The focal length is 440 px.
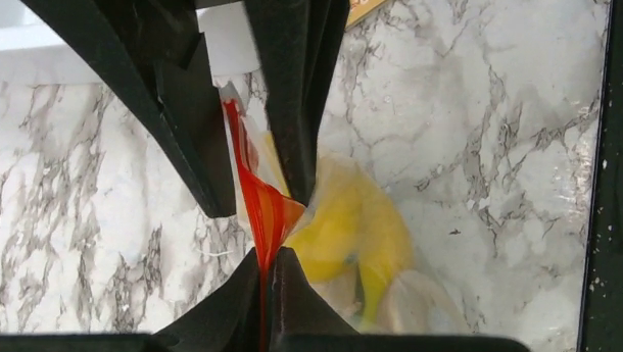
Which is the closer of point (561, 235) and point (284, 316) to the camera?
point (284, 316)

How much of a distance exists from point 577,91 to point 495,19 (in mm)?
91

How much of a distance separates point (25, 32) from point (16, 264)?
0.935 feet

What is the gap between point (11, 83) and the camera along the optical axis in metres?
0.569

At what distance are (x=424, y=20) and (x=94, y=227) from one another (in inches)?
15.68

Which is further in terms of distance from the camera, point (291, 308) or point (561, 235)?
point (561, 235)

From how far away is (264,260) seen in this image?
0.122 metres

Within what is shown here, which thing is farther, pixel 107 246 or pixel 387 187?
pixel 107 246

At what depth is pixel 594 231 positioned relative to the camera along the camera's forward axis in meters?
0.332

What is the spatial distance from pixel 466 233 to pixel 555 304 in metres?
0.080

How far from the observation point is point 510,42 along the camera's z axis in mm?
384

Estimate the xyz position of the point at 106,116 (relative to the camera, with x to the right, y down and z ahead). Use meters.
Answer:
(-0.237, -0.068, 0.504)

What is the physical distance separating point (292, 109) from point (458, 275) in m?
0.276

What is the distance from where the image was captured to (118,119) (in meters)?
0.497

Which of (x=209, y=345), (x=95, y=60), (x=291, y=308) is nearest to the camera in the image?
(x=209, y=345)

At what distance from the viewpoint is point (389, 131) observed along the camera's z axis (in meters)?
0.397

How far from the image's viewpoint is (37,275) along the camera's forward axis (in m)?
0.484

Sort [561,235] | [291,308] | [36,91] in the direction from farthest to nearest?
1. [36,91]
2. [561,235]
3. [291,308]

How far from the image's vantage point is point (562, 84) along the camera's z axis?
363mm

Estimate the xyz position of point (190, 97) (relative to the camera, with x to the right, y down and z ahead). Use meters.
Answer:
(-0.038, -0.025, 0.140)

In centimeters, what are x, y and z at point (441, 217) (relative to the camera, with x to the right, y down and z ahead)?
(10.6, 3.5, 36.7)

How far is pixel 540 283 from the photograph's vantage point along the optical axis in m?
0.334

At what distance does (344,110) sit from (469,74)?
110 millimetres
